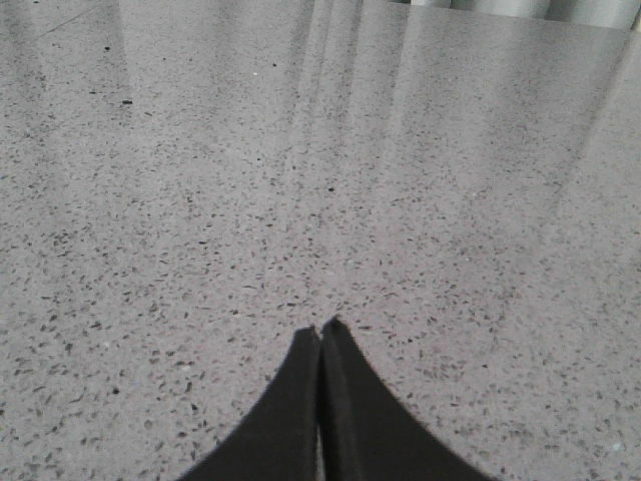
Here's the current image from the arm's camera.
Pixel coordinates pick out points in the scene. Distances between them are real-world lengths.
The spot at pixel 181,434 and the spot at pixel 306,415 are 79 millimetres apart.
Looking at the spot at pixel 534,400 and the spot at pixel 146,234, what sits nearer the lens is the spot at pixel 534,400.
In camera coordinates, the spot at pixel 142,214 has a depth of 218 millimetres.
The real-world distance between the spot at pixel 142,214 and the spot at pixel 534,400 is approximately 171 millimetres.
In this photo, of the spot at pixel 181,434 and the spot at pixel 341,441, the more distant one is the spot at pixel 181,434.
